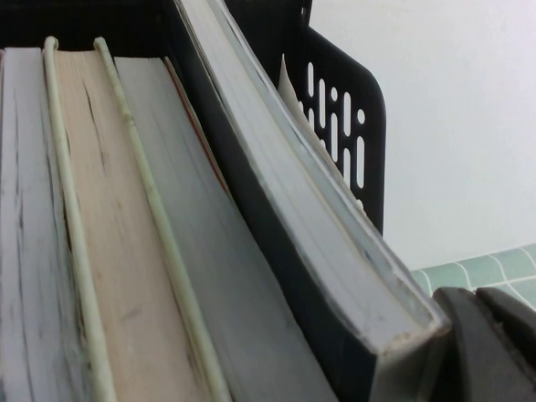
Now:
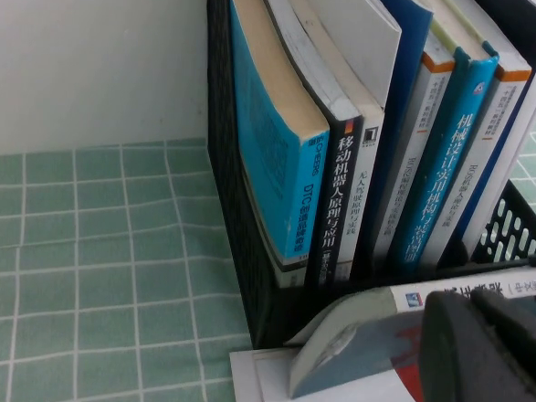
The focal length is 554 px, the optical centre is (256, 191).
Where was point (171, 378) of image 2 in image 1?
out of view
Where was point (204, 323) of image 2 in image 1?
out of view
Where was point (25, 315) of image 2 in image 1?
out of view
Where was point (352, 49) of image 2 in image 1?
out of view
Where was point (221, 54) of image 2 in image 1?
out of view
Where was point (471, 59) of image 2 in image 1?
out of view
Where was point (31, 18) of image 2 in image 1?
out of view
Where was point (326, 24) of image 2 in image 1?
out of view
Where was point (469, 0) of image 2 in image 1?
[226, 206]
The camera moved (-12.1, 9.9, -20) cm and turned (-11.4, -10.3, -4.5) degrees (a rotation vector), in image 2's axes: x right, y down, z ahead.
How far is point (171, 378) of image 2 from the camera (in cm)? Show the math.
In image 1: out of view, so can't triangulate
Depth ≈ 45.6 cm
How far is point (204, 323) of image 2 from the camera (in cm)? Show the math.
In image 1: out of view, so can't triangulate
Depth ≈ 49.5 cm
